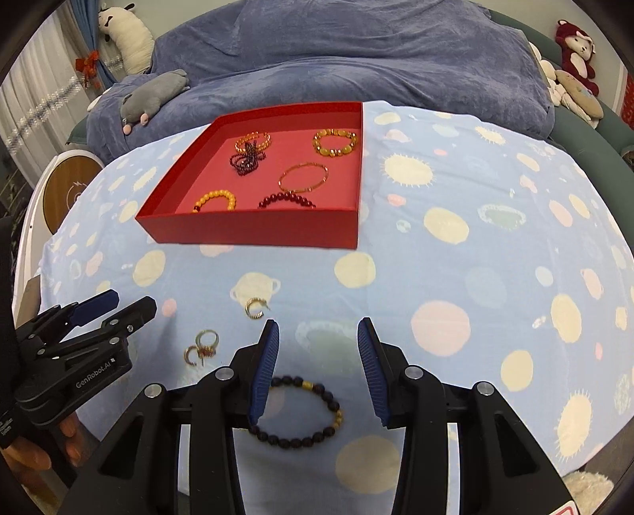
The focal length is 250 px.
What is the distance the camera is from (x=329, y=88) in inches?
28.12

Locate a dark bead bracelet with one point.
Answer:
(300, 412)

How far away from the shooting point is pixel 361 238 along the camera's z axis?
0.726ft

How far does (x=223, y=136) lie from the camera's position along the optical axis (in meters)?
0.371

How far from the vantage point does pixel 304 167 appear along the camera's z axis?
0.974ft

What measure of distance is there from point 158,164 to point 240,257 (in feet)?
1.140

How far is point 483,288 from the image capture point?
176 mm

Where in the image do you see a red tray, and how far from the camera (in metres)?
(253, 232), 0.214 metres

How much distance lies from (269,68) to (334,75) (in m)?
0.444

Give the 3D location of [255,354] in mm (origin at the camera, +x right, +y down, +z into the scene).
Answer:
(-24, 38, 89)

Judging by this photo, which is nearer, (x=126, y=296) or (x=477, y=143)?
(x=126, y=296)

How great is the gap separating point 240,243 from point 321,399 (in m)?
0.159

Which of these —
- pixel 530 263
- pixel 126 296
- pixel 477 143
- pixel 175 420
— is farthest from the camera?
pixel 477 143

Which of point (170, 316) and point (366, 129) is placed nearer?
point (170, 316)

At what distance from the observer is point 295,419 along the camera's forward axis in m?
0.142

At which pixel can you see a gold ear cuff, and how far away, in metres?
(255, 308), 0.195 metres

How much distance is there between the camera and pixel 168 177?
0.265 m

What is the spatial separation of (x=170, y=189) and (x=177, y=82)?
118.9cm

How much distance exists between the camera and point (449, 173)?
0.263 meters

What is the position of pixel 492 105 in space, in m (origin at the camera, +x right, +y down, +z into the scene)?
(0.667, -0.588, 0.626)
